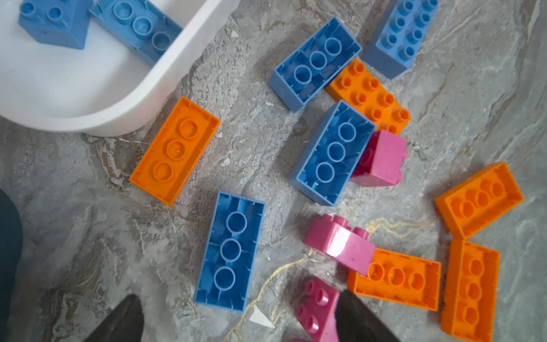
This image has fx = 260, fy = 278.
the point at <429, 38> depth value:
24.5 centimetres
more remote of the point at <379, 71> and the point at <119, 324>:
The point at <379, 71>
range offset the point at <423, 311> behind the upturned blue brick seen at <230, 253>:
5.4 centimetres
